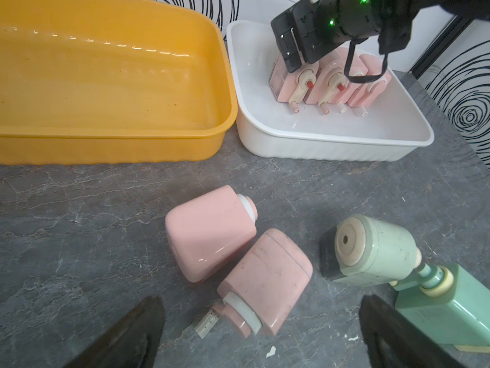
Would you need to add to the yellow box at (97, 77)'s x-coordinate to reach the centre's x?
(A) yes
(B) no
A
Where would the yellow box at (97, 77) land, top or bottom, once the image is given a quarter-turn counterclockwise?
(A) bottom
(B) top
A
